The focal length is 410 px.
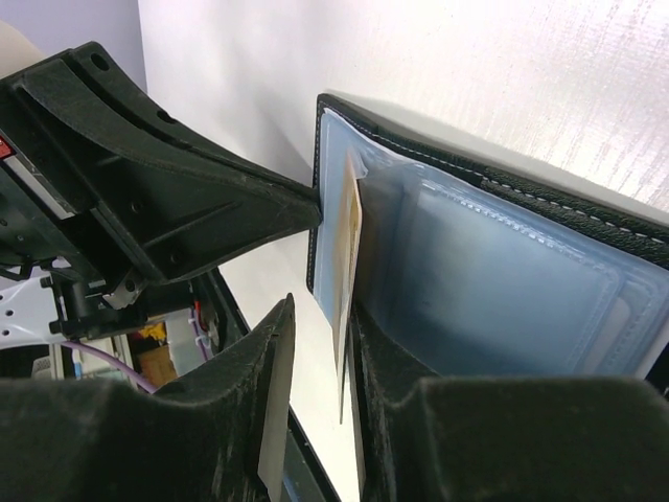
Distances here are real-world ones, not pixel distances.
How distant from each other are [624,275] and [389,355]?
53 mm

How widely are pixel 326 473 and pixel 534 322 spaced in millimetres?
218

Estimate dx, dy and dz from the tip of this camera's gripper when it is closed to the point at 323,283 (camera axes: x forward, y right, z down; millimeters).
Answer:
(59, -1, -4)

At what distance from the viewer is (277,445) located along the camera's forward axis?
0.106 meters

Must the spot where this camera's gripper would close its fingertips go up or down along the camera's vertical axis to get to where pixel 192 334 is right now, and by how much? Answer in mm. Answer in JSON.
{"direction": "down", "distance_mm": 101}

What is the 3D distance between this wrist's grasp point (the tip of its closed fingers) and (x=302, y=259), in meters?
0.088

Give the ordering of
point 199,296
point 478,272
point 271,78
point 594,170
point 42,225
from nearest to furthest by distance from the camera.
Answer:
point 594,170
point 478,272
point 42,225
point 271,78
point 199,296

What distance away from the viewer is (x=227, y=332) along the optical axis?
43.9 centimetres

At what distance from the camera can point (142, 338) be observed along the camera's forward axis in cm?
248.5

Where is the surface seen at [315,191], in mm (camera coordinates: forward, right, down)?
(192, -10, -29)

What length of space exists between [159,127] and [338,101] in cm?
7.7

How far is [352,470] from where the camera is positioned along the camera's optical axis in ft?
0.773

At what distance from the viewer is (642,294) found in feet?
0.278

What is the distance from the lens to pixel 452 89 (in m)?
0.121

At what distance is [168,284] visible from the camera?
18.58 inches

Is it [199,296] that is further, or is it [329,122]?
[199,296]

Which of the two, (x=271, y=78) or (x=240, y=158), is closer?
(x=240, y=158)

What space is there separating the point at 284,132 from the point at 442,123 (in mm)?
116

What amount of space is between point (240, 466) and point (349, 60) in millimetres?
146

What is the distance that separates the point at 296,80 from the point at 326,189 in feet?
0.198

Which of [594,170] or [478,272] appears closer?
[594,170]

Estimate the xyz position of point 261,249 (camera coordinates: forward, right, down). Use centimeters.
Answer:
(28.9, -5.3, -0.3)

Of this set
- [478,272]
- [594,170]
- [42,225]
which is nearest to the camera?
[594,170]

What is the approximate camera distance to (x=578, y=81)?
0.090 meters

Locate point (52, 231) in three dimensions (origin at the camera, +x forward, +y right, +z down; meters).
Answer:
(0.168, -0.118, -0.009)

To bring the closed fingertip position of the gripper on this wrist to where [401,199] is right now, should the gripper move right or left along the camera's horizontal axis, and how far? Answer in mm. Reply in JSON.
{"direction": "right", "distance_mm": 26}

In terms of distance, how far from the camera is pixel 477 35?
0.361ft
